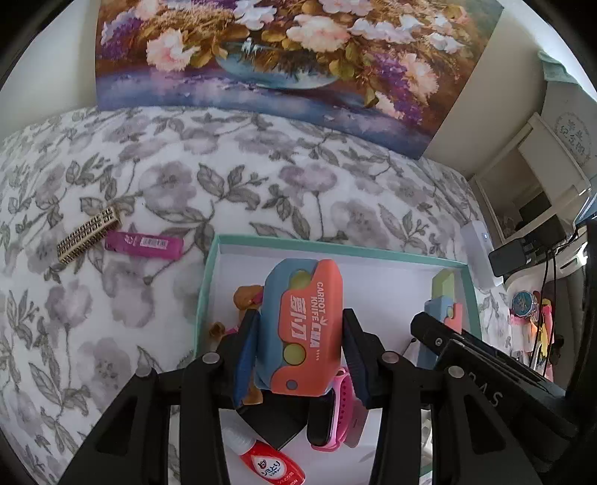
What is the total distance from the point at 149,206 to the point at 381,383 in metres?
0.234

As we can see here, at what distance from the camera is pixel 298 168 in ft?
0.855

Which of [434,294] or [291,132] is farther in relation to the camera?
[291,132]

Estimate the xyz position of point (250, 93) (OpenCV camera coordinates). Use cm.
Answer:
(-6.8, -23.6, 26.5)

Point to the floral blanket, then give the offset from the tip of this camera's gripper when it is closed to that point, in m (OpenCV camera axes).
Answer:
(112, 299), offset (-0.159, 0.002, 0.016)

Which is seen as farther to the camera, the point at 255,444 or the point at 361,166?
the point at 361,166

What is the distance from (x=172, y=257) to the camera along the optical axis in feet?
0.561

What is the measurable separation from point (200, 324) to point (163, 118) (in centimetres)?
29.4

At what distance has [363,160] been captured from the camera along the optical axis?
1.004 ft

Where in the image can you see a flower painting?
(284,56)

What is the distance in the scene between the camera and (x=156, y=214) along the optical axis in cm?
18.9

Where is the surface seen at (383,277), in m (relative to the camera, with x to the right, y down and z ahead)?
(0.089, 0.022, 0.224)

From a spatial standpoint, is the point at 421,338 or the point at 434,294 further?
the point at 434,294

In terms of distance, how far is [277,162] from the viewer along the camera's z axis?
255 millimetres

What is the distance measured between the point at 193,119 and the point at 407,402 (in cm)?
35.9

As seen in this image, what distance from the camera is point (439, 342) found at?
4.55 inches

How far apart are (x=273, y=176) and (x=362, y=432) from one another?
26.3cm

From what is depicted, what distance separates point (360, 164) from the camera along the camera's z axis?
0.298m

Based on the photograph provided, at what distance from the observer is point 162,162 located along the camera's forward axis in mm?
214
